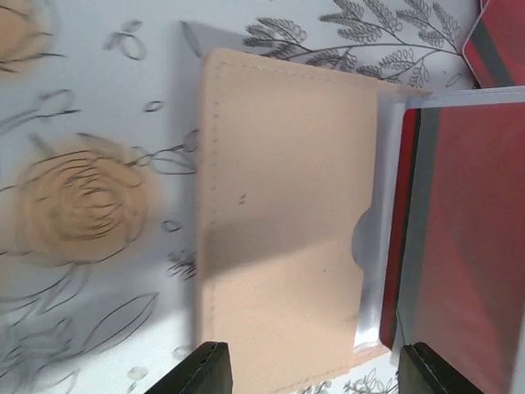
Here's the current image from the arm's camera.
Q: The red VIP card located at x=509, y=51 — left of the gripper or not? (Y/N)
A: N
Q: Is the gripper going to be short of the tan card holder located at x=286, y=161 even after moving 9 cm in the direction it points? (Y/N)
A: N
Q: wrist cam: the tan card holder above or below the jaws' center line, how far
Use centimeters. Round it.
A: up 4
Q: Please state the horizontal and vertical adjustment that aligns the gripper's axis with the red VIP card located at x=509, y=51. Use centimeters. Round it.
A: right 9 and up 7
